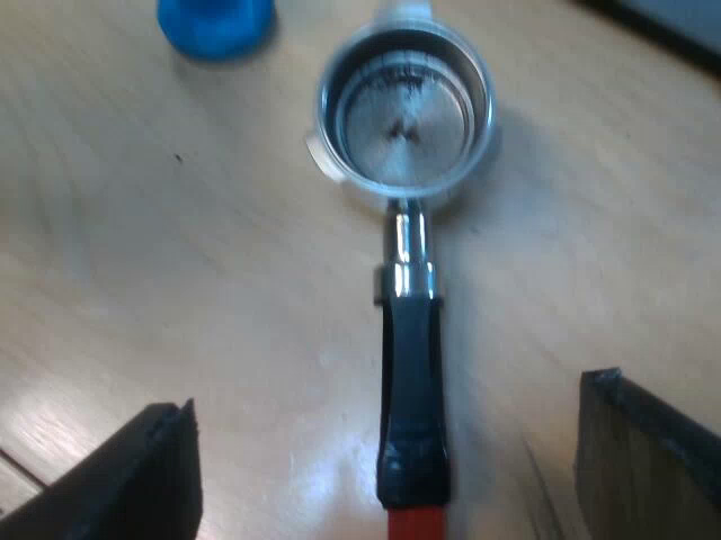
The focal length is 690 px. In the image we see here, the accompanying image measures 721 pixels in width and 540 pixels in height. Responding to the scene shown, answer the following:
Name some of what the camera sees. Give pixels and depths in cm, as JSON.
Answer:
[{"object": "tamper", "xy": [214, 24], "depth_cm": 29.0}, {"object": "handle", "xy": [411, 394], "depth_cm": 23.9}]

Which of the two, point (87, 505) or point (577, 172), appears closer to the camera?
point (87, 505)

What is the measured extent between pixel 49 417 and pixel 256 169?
130mm

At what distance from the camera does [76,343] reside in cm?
28.0

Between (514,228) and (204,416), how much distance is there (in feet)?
0.47

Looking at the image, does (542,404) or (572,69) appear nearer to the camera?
(542,404)

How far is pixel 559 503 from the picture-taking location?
10.06 inches

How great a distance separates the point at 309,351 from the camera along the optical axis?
274mm

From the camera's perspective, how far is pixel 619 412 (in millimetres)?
96

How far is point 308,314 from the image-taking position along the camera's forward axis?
10.93 inches

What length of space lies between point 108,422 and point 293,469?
75mm

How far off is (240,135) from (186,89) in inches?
1.30

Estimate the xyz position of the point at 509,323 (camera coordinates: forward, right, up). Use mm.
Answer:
(272, 55, -16)

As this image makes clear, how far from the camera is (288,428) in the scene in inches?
10.54

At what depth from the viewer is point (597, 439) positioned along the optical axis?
0.10 metres

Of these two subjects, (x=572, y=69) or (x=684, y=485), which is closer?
(x=684, y=485)

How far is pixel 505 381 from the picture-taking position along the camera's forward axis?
267mm

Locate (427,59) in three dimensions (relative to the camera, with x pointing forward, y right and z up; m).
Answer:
(0.239, 0.020, 0.077)
